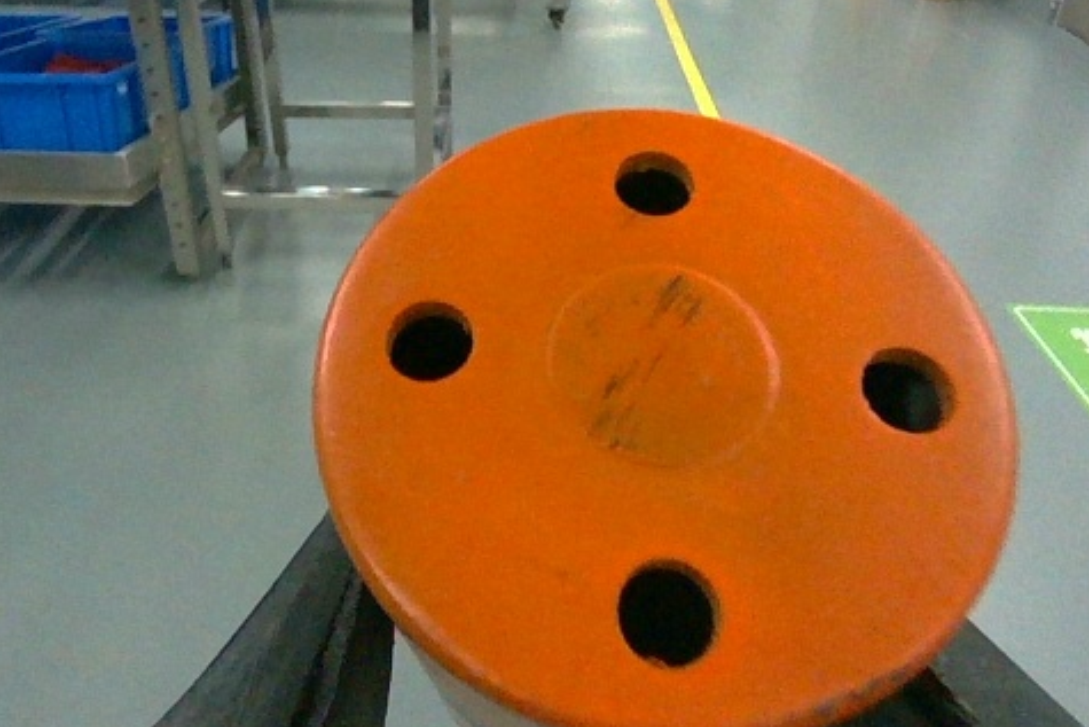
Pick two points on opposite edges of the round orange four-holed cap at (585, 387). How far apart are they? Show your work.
Actual size ~ 4.9 cm
Edge pixels: (359, 256), (965, 609)
Size in pixels = sqrt((965 - 359)**2 + (609 - 256)**2) = 701 px
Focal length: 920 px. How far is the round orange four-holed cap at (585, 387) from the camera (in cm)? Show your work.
Distance = focal length * actual size / size in pixels = 920 * 4.9 / 701 = 6.4 cm
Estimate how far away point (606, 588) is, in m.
0.064
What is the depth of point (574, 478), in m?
0.064
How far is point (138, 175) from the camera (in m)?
1.853
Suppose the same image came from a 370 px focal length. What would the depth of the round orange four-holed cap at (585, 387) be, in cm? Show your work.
Distance = focal length * actual size / size in pixels = 370 * 4.9 / 701 = 2.6 cm
